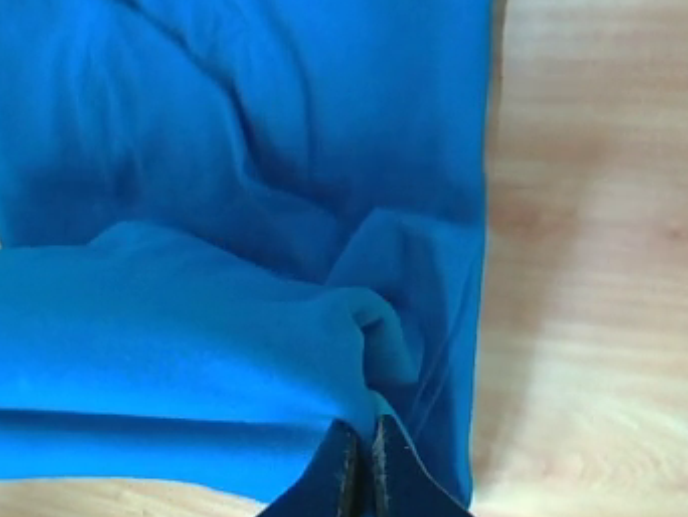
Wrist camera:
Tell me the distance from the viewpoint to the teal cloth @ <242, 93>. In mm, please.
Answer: 259 mm
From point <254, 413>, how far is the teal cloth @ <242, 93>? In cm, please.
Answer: 12.3 cm
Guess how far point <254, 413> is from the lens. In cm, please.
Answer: 17.2 cm
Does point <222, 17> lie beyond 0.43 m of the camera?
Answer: no
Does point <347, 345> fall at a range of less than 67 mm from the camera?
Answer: no
